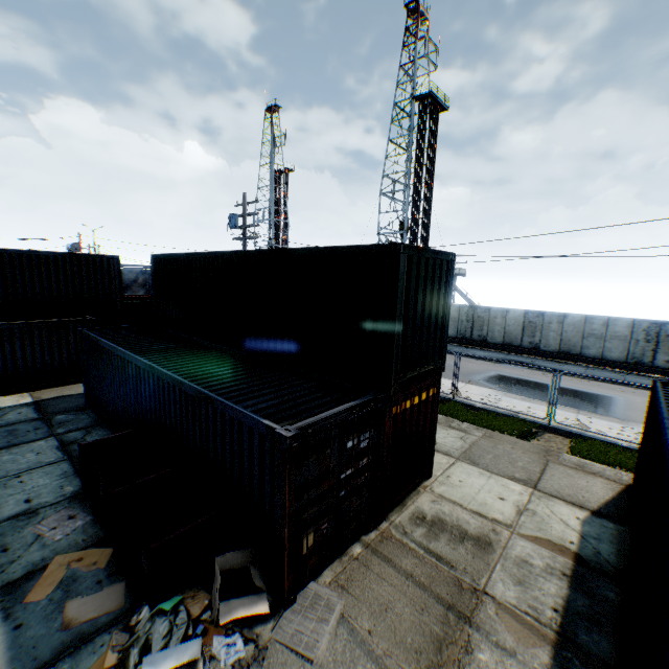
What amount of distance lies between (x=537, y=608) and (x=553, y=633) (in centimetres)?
40

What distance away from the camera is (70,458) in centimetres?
947

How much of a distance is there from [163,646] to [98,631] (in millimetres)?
1060

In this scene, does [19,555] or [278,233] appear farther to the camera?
[278,233]

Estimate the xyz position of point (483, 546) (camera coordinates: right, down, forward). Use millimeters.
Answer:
(3053, 4338, 6855)

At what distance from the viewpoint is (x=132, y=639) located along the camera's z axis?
4.89 meters

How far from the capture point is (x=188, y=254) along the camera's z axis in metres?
12.1

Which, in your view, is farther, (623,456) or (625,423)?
(625,423)

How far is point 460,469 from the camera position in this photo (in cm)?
960

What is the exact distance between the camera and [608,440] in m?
11.8

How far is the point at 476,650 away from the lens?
16.1ft

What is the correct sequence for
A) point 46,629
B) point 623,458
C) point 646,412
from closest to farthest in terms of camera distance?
1. point 46,629
2. point 646,412
3. point 623,458

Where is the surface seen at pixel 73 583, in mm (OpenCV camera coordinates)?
(-4456, 4259, 5715)

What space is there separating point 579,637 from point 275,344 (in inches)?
319

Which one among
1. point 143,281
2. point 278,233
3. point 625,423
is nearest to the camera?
point 625,423

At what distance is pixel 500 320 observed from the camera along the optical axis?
26.2 m

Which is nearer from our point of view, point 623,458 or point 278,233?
point 623,458

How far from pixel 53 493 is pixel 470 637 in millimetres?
9250

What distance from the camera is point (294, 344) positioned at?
8.73 m

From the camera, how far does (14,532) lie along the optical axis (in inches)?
266

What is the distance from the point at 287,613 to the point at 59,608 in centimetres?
361

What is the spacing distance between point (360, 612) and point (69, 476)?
315 inches

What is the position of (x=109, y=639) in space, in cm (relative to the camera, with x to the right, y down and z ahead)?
(-329, 444, 488)
